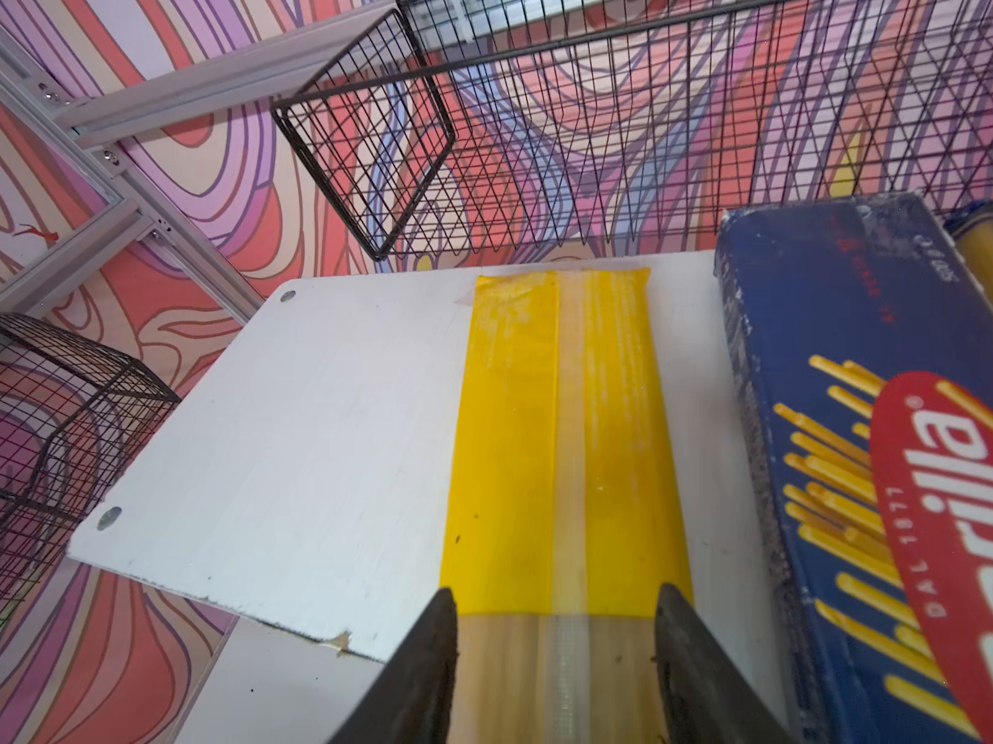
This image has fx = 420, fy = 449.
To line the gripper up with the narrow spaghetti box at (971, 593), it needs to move 8.4 cm to the right.
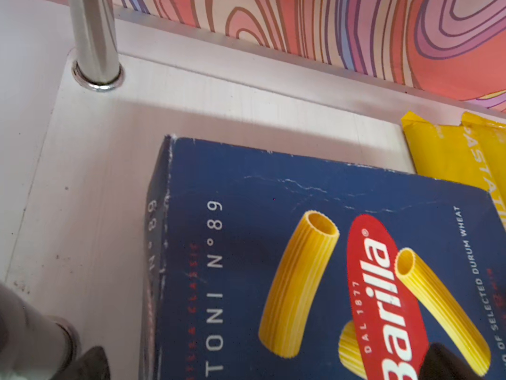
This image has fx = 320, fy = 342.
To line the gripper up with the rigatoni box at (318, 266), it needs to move 2.5 cm to the right.
